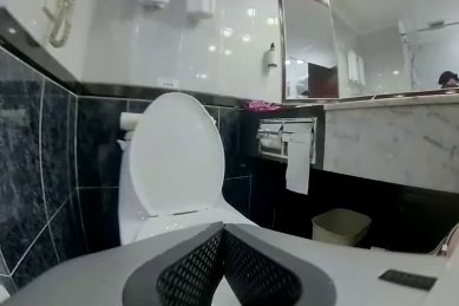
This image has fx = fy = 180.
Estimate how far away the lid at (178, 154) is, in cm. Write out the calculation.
Physical span ≈ 35.1 cm
Endpoints: (130, 154), (223, 154)
Span in the image = 223 − 130 = 93 px
Distance from the camera = focal length × physical span ÷ span in the image = 180 × 35.1 ÷ 93 = 67.9 cm
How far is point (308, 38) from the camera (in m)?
1.20
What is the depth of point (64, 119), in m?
0.51
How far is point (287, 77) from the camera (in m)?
1.17
